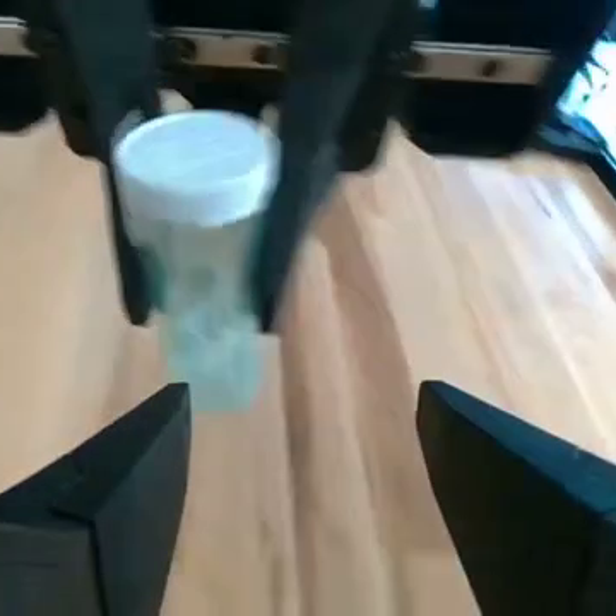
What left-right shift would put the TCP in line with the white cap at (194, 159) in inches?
0.8 inches to the left
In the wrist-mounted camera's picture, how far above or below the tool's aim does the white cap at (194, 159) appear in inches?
1.9 inches up
